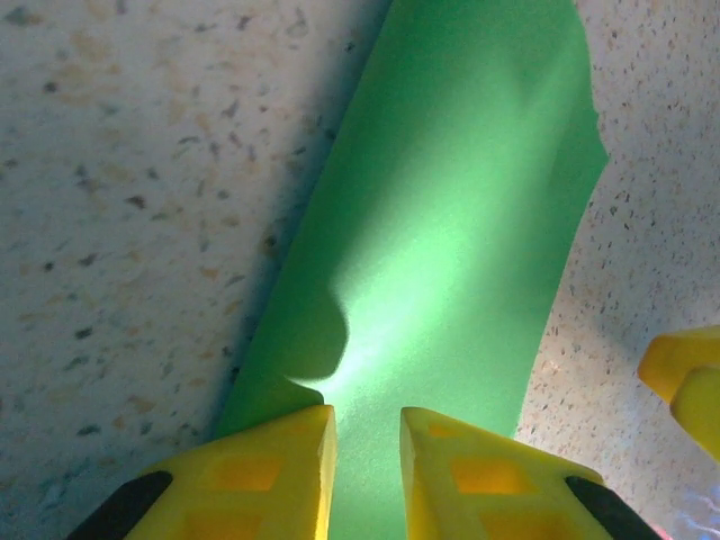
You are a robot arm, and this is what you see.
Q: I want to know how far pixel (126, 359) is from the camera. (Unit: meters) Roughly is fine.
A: 0.07
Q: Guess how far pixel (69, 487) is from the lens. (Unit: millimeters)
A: 68
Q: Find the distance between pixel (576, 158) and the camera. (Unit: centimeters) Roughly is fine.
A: 13
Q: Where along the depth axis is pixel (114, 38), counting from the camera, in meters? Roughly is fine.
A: 0.06
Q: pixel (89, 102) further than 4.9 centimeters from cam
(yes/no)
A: yes
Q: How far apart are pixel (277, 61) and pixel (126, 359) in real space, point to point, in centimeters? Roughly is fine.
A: 6
